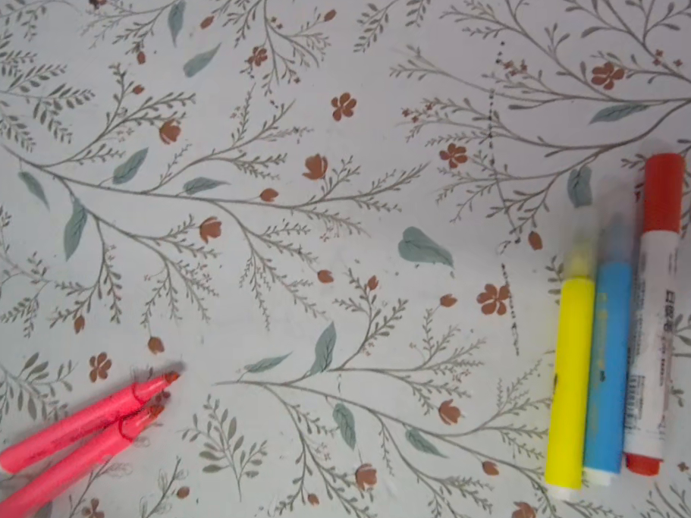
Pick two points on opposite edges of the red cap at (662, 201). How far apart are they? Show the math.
Physical size: about 3.7 cm
Edges: (661, 230), (665, 153)
Size in pixels = sqrt((665 - 661)^2 + (230 - 153)^2) = 77 px
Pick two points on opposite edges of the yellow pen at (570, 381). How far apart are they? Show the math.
Physical size: about 13.5 cm
Edges: (562, 490), (584, 207)
Size in pixels = sqrt((584 - 562)^2 + (490 - 207)^2) = 284 px
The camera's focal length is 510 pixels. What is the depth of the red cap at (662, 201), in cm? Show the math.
Depth = focal length * physical size / size in pixels = 510 * 3.7 / 77 = 24.5 cm
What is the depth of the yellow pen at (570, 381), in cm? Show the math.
Depth = focal length * physical size / size in pixels = 510 * 13.5 / 284 = 24.2 cm
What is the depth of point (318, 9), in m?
0.331
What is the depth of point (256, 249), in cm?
30.6
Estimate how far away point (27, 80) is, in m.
0.378
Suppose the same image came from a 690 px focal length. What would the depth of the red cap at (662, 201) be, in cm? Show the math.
Depth = focal length * physical size / size in pixels = 690 * 3.7 / 77 = 33.2 cm
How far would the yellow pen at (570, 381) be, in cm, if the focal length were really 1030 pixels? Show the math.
Depth = focal length * physical size / size in pixels = 1030 * 13.5 / 284 = 49.0 cm
